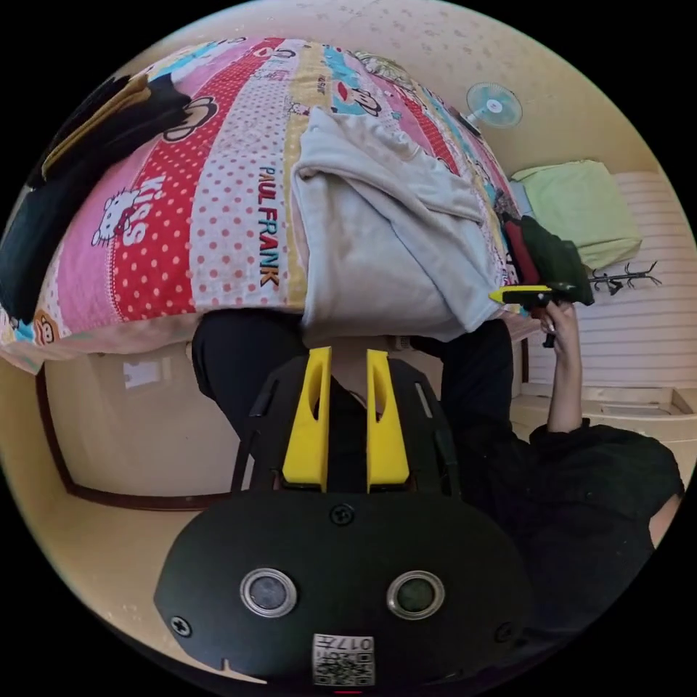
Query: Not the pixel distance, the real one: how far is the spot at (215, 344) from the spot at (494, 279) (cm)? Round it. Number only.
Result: 57
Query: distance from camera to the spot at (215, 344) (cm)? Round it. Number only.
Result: 20
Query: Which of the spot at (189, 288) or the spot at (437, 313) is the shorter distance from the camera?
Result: spot at (189, 288)
